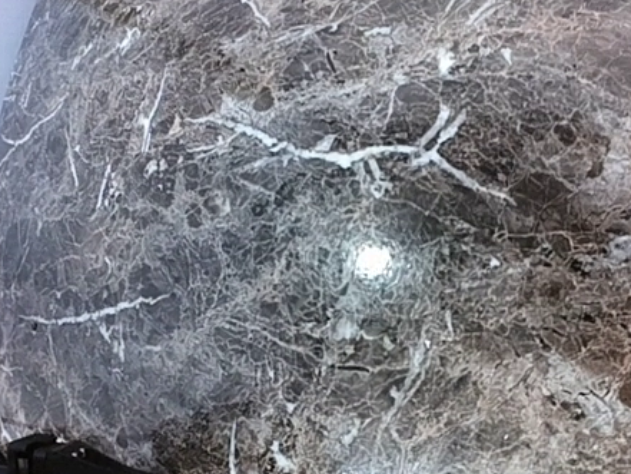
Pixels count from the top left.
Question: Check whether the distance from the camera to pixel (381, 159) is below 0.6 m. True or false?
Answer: true

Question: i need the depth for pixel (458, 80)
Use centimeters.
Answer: about 21.6 cm

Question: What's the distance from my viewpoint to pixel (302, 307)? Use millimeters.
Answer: about 247 mm

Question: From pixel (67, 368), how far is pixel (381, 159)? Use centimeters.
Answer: about 33.0 cm

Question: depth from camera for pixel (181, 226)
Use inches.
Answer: about 12.4 in

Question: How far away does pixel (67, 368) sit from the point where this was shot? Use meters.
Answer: about 0.386 m

